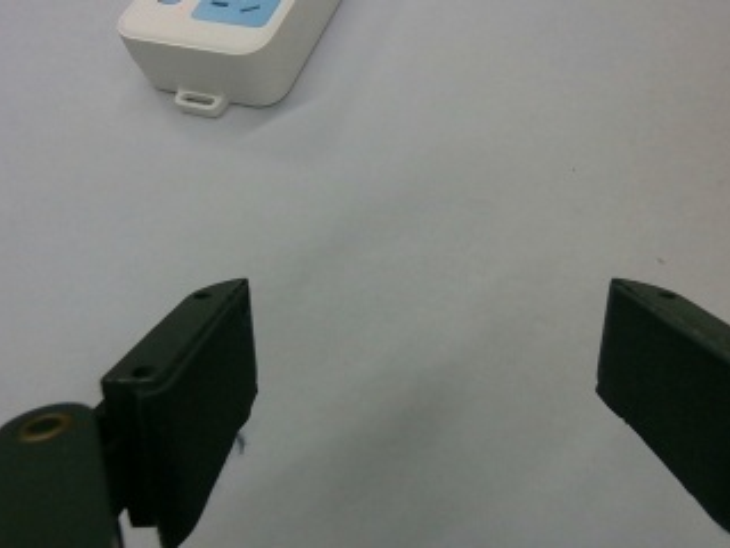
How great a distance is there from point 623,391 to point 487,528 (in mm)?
71

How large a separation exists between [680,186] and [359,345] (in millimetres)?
137

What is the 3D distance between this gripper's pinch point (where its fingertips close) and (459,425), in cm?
5.7

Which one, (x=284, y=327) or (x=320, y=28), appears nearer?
(x=284, y=327)

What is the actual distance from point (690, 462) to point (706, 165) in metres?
0.157

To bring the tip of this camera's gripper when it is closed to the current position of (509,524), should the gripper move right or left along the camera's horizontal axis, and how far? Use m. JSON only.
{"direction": "right", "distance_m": 0.025}

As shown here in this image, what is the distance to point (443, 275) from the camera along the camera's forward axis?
6.93 inches

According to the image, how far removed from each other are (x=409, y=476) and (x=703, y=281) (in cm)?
12.0

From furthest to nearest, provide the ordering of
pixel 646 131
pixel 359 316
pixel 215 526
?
1. pixel 646 131
2. pixel 359 316
3. pixel 215 526

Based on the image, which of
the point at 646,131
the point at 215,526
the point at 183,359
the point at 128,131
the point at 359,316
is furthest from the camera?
the point at 128,131

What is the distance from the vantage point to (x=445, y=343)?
0.164 m

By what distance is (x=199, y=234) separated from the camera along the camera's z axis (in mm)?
195

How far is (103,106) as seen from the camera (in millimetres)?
230

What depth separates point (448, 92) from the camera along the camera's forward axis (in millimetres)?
218

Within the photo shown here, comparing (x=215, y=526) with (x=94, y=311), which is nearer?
(x=215, y=526)

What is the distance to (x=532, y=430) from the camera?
14.8 centimetres

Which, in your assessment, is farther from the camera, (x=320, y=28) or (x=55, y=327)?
(x=320, y=28)

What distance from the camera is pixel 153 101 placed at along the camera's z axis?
8.98 inches

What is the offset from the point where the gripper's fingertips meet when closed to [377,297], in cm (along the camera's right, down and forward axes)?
(-1.1, 0.1, 6.2)

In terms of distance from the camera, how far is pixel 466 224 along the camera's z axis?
18.5 cm

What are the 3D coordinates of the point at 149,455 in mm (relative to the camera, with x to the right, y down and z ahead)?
(-28, 24, 67)

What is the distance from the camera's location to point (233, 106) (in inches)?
8.69

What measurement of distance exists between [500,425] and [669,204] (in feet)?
0.353

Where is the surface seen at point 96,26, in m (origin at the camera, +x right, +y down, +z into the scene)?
(-0.137, -0.127, 0.259)

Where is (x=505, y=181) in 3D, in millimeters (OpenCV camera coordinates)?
(55, -36, 192)

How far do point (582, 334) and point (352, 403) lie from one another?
79 mm

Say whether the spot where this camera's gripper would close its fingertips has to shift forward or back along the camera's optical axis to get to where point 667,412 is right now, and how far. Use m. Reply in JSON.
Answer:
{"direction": "back", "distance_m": 0.034}
